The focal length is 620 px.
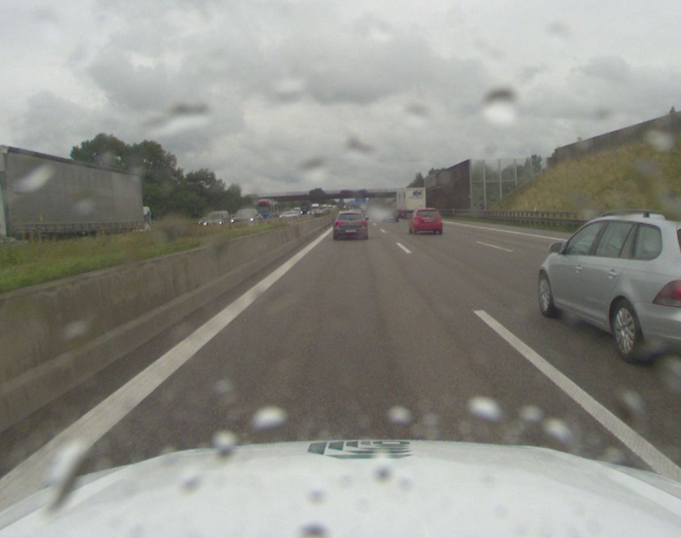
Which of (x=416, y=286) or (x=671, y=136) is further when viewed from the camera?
(x=671, y=136)

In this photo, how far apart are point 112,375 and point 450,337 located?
3715 millimetres

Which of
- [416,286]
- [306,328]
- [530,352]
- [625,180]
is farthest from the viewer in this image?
[625,180]

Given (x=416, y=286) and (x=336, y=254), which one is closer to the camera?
(x=416, y=286)

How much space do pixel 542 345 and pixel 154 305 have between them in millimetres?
4741

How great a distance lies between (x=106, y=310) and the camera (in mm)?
6585

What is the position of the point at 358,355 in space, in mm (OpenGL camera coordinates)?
(194, -861, -6570)

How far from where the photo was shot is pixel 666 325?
5.27m

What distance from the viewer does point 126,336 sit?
22.6ft

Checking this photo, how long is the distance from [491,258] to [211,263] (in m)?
9.43

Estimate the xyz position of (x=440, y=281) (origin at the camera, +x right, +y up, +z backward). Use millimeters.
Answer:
(2012, -222, -12564)

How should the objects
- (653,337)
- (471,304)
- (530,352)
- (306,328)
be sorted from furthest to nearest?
(471,304) > (306,328) > (530,352) > (653,337)

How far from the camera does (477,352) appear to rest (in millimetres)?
6651

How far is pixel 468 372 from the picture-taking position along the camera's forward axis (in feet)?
19.3

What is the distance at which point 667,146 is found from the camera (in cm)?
4589

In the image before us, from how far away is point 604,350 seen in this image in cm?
660

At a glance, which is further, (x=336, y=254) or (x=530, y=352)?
(x=336, y=254)

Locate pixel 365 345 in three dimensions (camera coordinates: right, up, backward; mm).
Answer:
(289, -821, -7093)

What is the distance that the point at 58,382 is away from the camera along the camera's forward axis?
536cm

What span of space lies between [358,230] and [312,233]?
235 inches

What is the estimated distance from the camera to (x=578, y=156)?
6896 cm

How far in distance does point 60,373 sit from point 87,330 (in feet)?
2.45

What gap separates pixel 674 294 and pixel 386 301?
17.8ft
